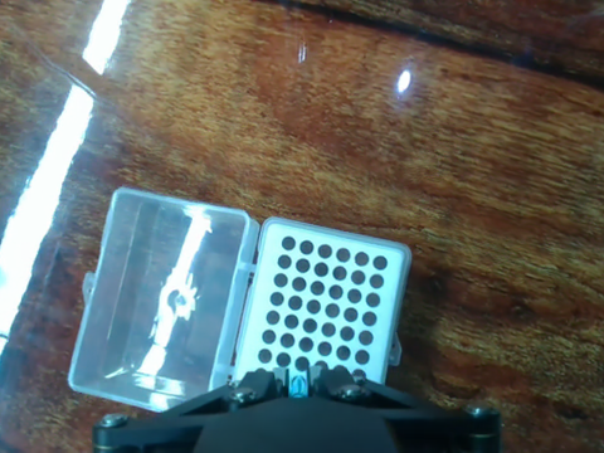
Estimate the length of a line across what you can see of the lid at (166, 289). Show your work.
True span ≈ 13.4 cm
Endpoints: (143, 406), (184, 200)
Apparent span = sqrt((184 - 143)^2 + (406 - 200)^2) = 210 px
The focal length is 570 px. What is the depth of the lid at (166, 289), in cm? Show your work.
Distance from the camera = focal length * true span / apparent span = 570 * 13.4 / 210 = 36.4 cm
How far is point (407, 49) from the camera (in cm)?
38.5
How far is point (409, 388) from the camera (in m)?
0.363
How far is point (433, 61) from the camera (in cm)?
38.4
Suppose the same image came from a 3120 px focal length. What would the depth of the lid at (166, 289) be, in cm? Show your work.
Distance from the camera = focal length * true span / apparent span = 3120 * 13.4 / 210 = 199.1 cm
